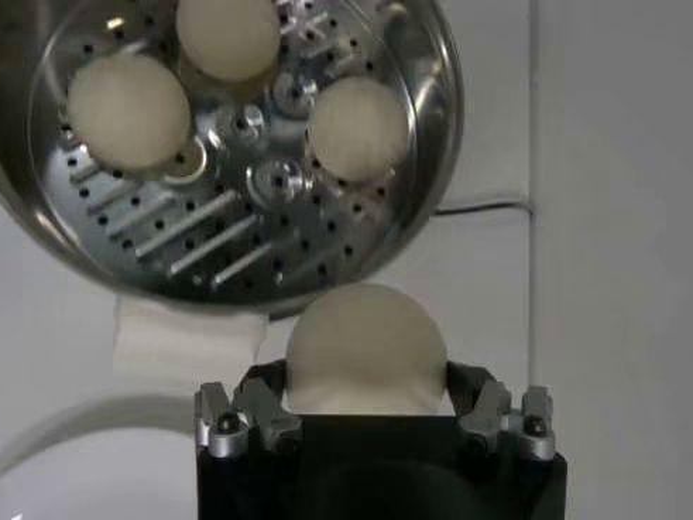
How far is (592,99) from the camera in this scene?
487 mm

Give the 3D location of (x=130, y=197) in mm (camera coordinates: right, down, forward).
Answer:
(-151, -44, 322)

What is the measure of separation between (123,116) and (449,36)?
0.220 metres

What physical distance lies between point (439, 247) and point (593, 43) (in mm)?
273

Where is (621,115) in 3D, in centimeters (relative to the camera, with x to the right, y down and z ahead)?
(26.4, -13.9, 44.2)

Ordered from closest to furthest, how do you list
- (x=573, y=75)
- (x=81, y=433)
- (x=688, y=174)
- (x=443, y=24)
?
1. (x=443, y=24)
2. (x=688, y=174)
3. (x=81, y=433)
4. (x=573, y=75)

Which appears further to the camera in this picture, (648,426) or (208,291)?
(648,426)

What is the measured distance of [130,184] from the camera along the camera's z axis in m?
0.323

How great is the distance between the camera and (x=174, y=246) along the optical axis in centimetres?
32.3

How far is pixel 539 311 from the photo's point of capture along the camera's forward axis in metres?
0.524

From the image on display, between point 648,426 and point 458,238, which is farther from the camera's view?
point 458,238

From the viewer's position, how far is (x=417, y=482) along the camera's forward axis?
129mm

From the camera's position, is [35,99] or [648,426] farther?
[648,426]

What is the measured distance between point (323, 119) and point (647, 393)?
1.097 feet

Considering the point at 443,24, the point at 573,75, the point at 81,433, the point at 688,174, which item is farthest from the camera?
the point at 573,75

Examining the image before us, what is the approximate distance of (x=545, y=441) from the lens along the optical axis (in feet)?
0.484

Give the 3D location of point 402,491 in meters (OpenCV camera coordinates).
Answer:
(0.015, 0.063, 0.126)

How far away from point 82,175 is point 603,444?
475 mm

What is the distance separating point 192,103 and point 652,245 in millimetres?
388

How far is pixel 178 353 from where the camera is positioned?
0.264 meters

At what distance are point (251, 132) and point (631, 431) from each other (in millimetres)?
391

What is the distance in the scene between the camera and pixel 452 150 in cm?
29.9

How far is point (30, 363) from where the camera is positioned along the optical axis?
0.416 meters
